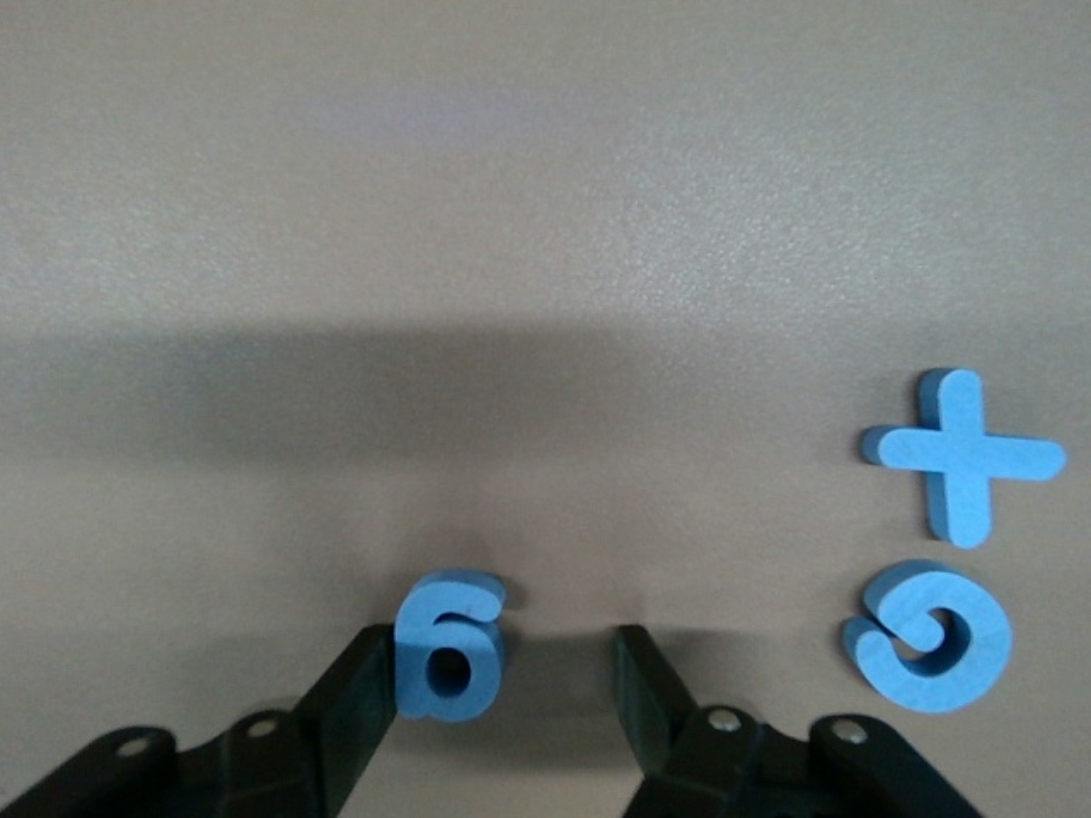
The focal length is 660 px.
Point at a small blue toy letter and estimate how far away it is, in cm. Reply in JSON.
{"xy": [449, 643], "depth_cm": 13.8}
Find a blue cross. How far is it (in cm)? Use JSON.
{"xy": [960, 459], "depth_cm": 13.4}
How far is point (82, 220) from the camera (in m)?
0.14
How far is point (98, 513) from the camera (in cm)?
14.7
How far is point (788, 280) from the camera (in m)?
0.14
